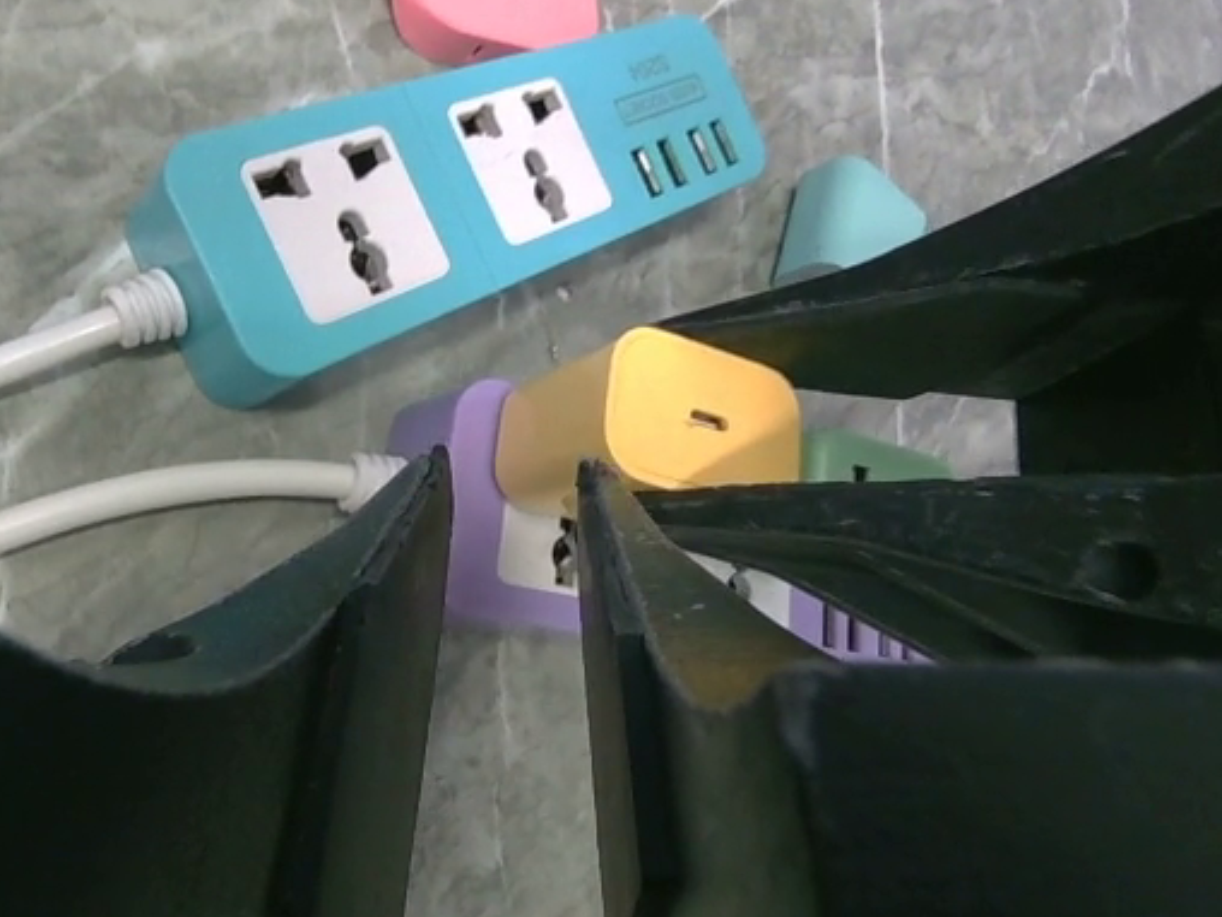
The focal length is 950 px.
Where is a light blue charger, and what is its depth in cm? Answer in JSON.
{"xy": [316, 229], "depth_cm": 18.0}
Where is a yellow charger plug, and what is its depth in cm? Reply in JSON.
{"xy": [684, 415], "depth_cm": 16.3}
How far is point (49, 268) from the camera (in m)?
0.180
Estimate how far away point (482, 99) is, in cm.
20.8
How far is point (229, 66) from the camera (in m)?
0.210
